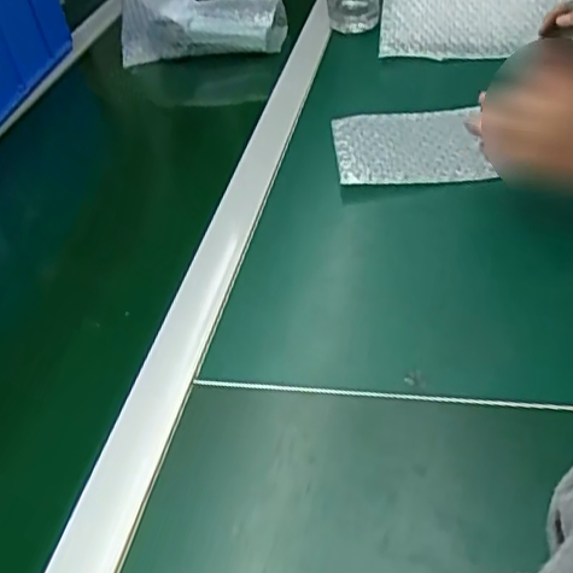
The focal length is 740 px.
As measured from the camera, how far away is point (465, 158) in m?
0.655

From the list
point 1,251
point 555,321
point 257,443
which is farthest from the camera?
point 1,251

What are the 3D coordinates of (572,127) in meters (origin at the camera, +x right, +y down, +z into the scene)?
(0.292, -0.162, 0.740)

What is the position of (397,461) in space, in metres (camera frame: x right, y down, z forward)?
(0.065, 0.101, 0.429)

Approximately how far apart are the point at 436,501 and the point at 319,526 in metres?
0.066

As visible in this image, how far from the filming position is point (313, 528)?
1.316 feet

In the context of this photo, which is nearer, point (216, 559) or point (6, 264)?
point (216, 559)

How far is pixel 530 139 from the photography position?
76.9cm

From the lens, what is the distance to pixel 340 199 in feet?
2.168

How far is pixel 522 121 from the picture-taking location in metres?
0.732

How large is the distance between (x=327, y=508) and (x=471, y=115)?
47.0cm

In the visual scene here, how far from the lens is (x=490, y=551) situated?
38.1 cm

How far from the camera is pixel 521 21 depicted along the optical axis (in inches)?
34.36

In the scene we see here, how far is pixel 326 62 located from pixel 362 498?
0.637 metres

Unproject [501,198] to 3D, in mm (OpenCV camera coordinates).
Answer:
(180, -74, 612)

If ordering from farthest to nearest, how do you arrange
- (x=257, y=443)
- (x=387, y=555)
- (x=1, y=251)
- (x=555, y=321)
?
1. (x=1, y=251)
2. (x=555, y=321)
3. (x=257, y=443)
4. (x=387, y=555)

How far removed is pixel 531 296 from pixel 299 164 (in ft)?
0.802

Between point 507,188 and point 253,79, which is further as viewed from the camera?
point 253,79

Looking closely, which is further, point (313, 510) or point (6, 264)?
point (6, 264)

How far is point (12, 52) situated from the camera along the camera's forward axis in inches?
35.25

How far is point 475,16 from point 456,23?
1.01 inches

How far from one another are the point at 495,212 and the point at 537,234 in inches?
1.50

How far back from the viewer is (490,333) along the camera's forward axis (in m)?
0.619
